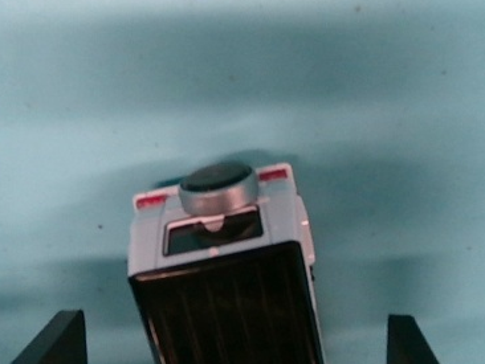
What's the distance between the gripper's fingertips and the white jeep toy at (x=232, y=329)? 1.4 in
